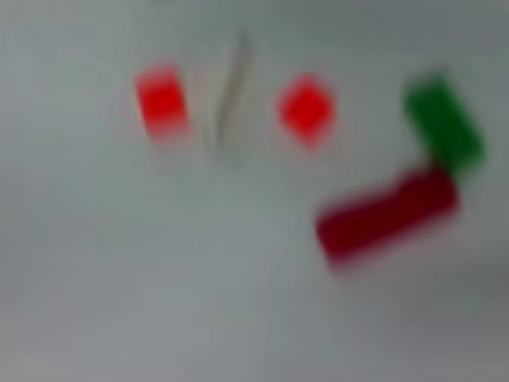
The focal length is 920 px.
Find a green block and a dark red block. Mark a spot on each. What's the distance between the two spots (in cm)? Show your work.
Green block: at (444, 126), depth: about 31.6 cm
Dark red block: at (350, 228), depth: about 30.7 cm
Gap in the image plane: about 4.8 cm
Depth gap = 31.6 - 30.7 = 0.9 cm
Distance = sqrt(gap in the image plane^2 + depth gap^2) = sqrt(4.8^2 + 0.9^2) = 4.9 cm
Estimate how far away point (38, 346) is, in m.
0.299
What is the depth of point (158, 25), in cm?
34.5
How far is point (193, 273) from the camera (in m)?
0.305
